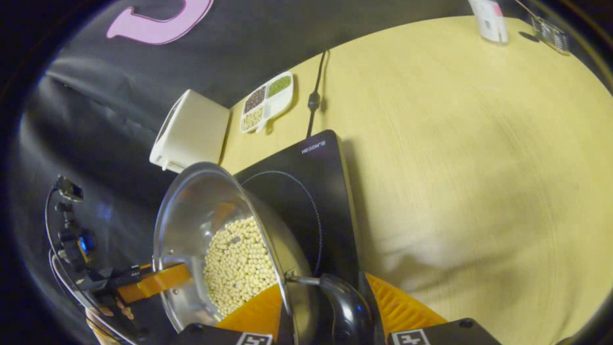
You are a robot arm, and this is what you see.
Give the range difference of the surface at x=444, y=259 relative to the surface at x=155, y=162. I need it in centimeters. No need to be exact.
-24

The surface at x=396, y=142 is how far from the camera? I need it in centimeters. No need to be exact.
25

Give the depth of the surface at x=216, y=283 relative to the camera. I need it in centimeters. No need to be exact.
24

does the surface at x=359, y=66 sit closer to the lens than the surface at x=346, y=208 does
no

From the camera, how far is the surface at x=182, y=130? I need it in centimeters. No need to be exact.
42

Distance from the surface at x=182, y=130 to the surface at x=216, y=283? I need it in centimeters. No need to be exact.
38

